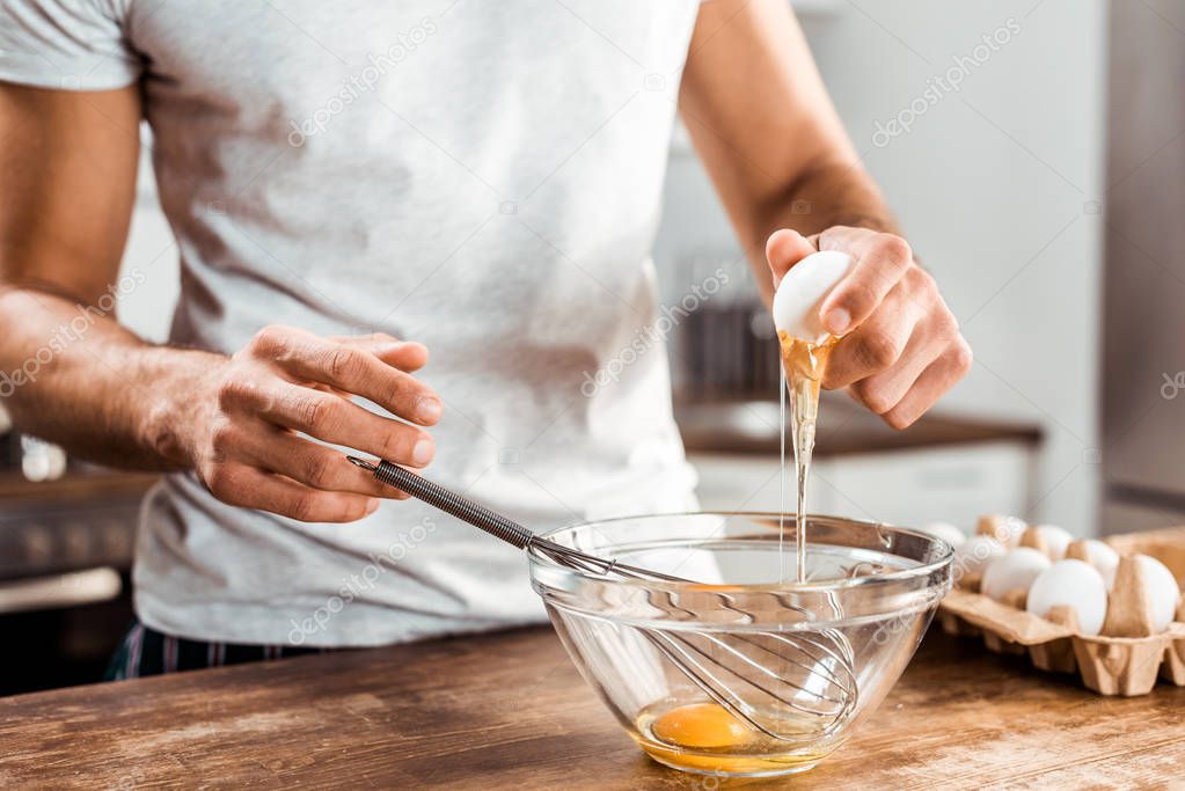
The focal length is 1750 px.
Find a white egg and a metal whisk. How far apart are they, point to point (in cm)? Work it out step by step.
White egg: pixel (809, 294), depth ≈ 83.9 cm
Metal whisk: pixel (696, 654), depth ≈ 79.4 cm
Difference across the image ≈ 17.6 cm
Depth difference = 83.9 - 79.4 = 4.5 cm
Straight-line distance = √(difference across the image² + depth difference²) = √(17.6² + 4.5²) = 18.2 cm
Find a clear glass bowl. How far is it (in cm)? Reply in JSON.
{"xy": [730, 609], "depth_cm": 75.4}
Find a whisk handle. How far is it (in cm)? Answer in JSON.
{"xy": [453, 505], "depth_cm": 81.8}
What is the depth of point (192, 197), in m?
1.09
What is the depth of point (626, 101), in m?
1.10
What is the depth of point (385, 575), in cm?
106.0
